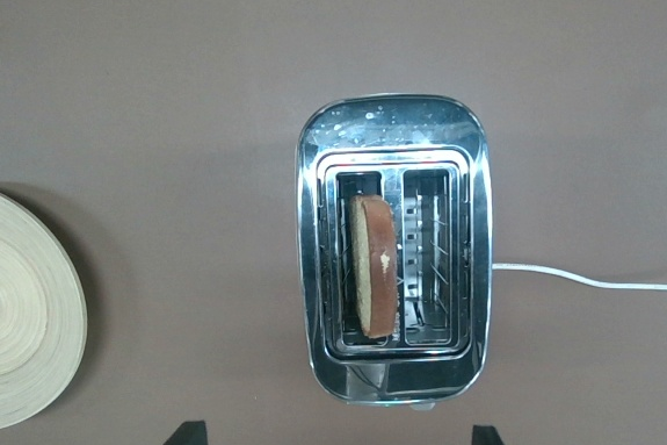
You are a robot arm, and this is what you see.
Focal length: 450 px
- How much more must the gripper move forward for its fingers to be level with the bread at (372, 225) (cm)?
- Approximately 14.9cm.
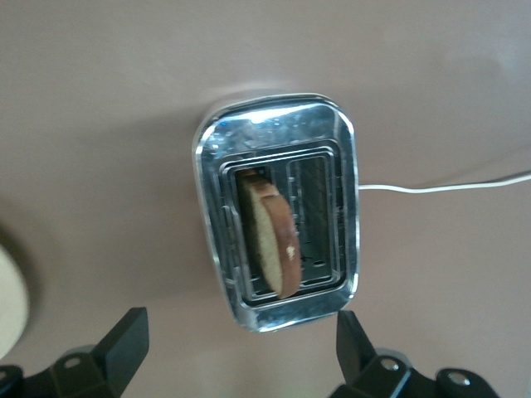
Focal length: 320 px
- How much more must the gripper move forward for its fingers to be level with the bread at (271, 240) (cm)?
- Approximately 11.4cm.
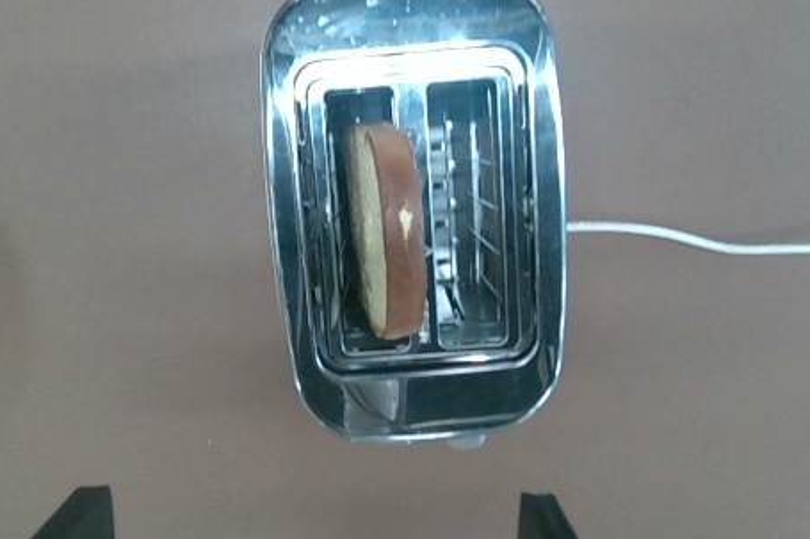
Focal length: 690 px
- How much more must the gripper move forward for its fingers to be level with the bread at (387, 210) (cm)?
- Approximately 14.9cm.
